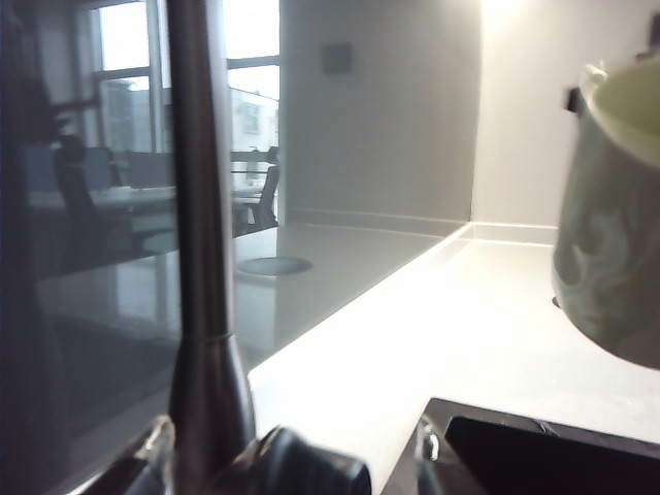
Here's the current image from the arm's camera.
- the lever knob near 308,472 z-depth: 0.147 metres
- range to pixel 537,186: 1.241 metres
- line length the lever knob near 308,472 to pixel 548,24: 1.312 metres
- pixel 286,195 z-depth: 0.447 metres
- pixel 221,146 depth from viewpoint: 0.185 metres
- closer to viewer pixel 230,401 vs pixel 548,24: Pixel 230,401
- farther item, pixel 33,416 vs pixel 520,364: Pixel 520,364
